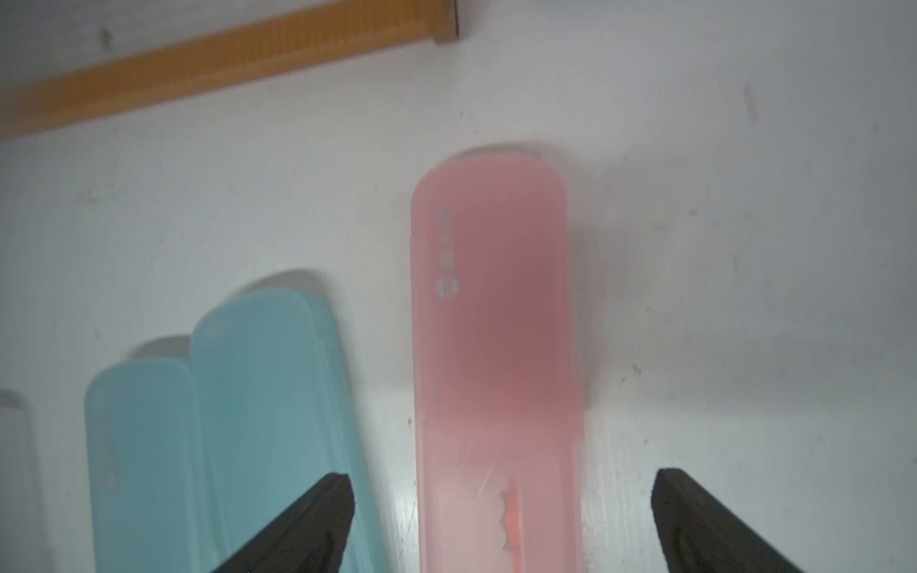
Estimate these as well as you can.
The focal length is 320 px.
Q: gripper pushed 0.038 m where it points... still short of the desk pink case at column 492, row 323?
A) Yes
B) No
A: A
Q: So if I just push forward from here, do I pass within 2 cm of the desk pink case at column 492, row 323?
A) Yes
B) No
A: A
